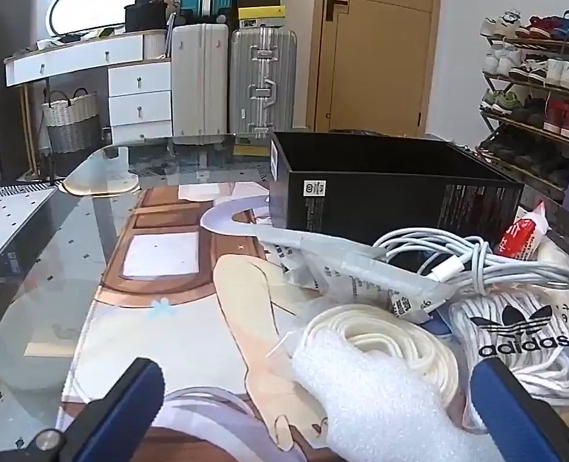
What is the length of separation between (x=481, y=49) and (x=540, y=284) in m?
2.358

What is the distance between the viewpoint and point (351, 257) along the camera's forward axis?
16.5 centimetres

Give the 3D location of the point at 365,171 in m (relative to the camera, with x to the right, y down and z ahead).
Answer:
(0.075, -0.056, 0.333)

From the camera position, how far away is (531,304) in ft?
0.527

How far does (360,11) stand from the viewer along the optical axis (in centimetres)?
214.6

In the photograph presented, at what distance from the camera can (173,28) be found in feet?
5.310

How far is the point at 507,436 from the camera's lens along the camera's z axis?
0.074 meters

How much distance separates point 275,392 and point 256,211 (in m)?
0.204

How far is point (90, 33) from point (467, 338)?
216.5 cm

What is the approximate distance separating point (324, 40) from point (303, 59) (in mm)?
200

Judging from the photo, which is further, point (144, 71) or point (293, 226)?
point (144, 71)

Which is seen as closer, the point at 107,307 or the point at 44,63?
the point at 107,307

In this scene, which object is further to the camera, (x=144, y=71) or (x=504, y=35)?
(x=144, y=71)

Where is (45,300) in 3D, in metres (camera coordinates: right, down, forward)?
(-0.165, 0.044, 0.208)

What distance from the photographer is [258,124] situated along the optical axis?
6.305ft

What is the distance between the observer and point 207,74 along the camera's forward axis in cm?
175.8

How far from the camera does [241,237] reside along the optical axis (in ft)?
0.959

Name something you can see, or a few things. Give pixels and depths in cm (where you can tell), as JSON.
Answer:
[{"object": "shoe rack", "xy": [541, 90], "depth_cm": 130.5}, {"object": "white cable", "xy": [476, 263]}]
